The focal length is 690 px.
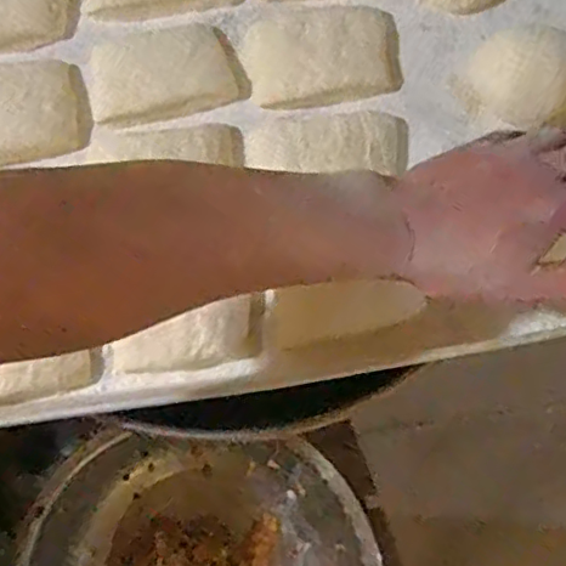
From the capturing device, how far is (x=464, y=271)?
354 millimetres

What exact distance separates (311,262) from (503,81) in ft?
0.738

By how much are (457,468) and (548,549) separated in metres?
0.231

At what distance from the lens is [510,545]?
133.1 cm

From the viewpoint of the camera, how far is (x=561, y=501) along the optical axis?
4.347 feet

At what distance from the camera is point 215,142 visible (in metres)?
0.471

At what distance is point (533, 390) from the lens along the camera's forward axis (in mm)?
1291

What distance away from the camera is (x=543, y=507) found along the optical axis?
1.328 metres

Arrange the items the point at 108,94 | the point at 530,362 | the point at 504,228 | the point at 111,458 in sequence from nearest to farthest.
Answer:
the point at 504,228 → the point at 108,94 → the point at 111,458 → the point at 530,362

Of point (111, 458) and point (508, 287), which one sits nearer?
point (508, 287)

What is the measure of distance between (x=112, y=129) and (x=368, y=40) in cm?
18.8

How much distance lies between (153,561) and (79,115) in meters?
0.544

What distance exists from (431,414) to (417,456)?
0.081 metres

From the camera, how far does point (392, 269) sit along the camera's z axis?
0.355 meters

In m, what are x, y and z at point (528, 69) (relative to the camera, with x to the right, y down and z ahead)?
(0.163, -0.142, 0.460)

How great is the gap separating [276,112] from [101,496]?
0.523 m

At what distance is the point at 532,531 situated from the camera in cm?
133.2

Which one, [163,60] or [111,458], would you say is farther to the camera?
[111,458]

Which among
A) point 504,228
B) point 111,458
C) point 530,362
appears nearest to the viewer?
point 504,228

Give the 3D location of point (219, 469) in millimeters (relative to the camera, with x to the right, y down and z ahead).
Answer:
(-76, 218, 828)

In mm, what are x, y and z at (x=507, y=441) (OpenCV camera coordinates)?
(412, 290, 1308)

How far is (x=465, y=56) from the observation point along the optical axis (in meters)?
0.492
